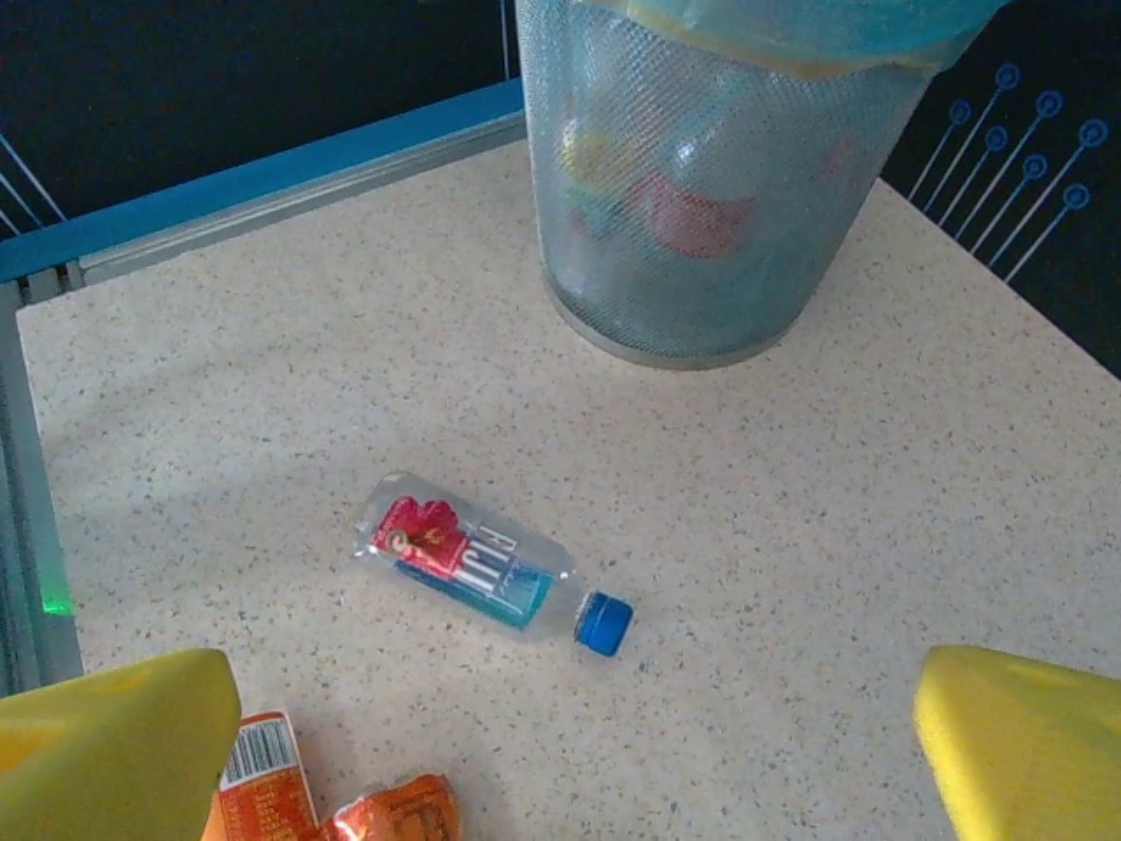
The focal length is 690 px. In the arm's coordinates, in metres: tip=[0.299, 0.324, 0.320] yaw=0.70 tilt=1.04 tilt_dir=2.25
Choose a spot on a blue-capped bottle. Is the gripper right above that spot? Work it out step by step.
Blue-capped bottle: at (477, 568)
Spot straight below the gripper: (547, 822)
Gap right in the image ≈ -0.039 m
Gap up in the image ≈ 0.114 m
Image right, in the arm's axes = (cos(yaw), sin(yaw)) = (cos(0.70), sin(0.70)) = (0.765, 0.644)
Image up, in the arm's axes = (-sin(yaw), cos(yaw)) = (-0.644, 0.765)
Move = gap right × image right + gap up × image up = -0.039 × (0.765, 0.644) + 0.114 × (-0.644, 0.765) = (-0.103, 0.062) m
New position = tip + move = (0.299, 0.324) + (-0.103, 0.062) = (0.196, 0.386) m
Distance to move = √((-0.103)² + 0.062²) = 0.120 m
Lined up (within 0.02 m)? 0.120 ≥ 0.02, so no
